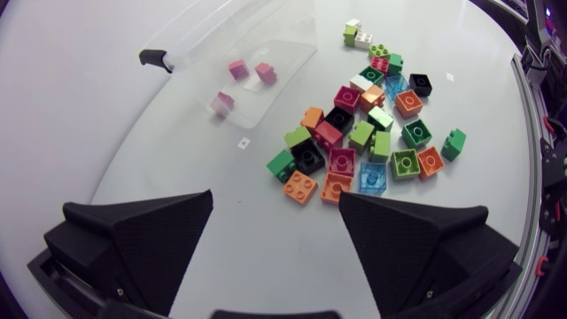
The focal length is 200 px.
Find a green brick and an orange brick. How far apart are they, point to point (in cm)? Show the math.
Green brick: pixel (416, 134), depth ≈ 22.3 cm
Orange brick: pixel (299, 187), depth ≈ 23.4 cm
Offset in the image plane ≈ 17.4 cm
Depth offset = 23.4 - 22.3 = 1.1 cm
Distance = √(offset in the image plane² + depth offset²) = √(17.4² + 1.1²) = 17.4 cm
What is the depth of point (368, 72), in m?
0.29
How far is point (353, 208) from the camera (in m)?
0.09
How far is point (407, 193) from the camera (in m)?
0.20
